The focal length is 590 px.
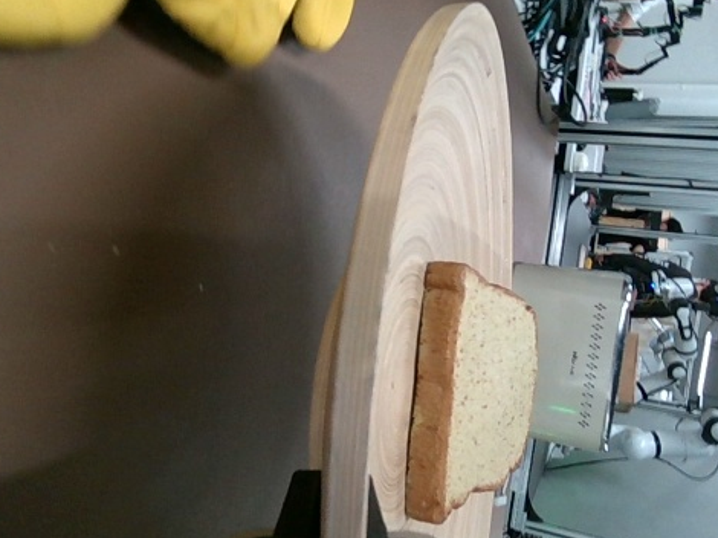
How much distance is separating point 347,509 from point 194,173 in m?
0.15

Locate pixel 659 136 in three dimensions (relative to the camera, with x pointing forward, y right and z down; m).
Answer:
(1.228, 0.631, -0.277)

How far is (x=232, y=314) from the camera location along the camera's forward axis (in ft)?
0.83

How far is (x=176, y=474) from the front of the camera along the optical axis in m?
0.23

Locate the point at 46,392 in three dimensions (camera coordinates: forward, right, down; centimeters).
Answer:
(17.1, -9.0, 3.6)

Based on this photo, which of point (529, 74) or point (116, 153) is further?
point (529, 74)

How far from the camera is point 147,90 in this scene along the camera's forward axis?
19.5cm

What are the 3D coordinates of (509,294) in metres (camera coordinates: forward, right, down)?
(0.240, 0.061, 0.010)

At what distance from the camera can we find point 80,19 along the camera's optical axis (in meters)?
0.15

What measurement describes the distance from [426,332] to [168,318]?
0.306 feet

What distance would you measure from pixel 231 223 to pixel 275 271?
0.04 m

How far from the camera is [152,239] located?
0.20m

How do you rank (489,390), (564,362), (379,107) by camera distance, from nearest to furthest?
(489,390) → (379,107) → (564,362)

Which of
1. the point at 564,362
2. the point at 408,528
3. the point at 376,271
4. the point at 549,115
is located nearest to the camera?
the point at 376,271

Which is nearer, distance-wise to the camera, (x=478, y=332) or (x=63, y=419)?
(x=63, y=419)

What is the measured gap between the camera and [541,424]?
2.631ft

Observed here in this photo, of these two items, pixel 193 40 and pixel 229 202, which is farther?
pixel 229 202

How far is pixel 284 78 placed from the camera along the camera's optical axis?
10.64 inches

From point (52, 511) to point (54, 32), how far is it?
0.14 meters

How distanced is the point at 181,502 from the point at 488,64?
0.677ft

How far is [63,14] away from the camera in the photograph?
148mm

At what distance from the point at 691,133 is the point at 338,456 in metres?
1.33

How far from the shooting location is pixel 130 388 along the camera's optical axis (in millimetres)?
202
